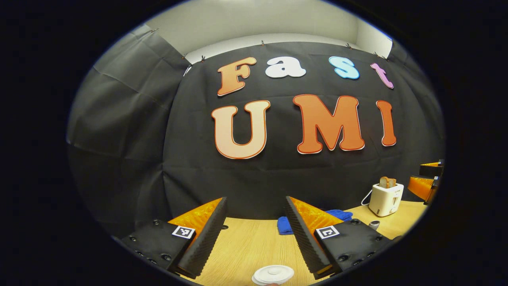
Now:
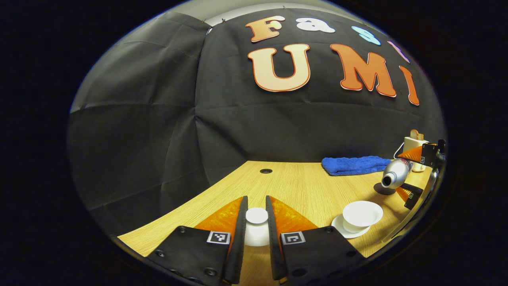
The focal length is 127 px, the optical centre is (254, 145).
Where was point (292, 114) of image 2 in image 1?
[247, 179]
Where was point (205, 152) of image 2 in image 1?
[171, 204]
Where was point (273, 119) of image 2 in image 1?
[230, 183]
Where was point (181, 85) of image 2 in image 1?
[151, 142]
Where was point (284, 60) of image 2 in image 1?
[243, 123]
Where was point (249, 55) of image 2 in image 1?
[213, 113]
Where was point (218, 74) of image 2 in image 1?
[184, 132]
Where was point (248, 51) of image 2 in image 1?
[212, 107]
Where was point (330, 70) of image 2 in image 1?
[288, 132]
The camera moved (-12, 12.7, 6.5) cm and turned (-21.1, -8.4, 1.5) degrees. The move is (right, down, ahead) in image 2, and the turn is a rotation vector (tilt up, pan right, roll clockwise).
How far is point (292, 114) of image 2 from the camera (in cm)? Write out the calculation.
Match in image 1: (247, 179)
Lens distortion: too large to triangulate
Depth by eye ≈ 57.9 cm
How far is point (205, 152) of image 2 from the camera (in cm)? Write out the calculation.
Match in image 1: (171, 204)
Lens distortion: too large to triangulate
Depth by eye ≈ 69.3 cm
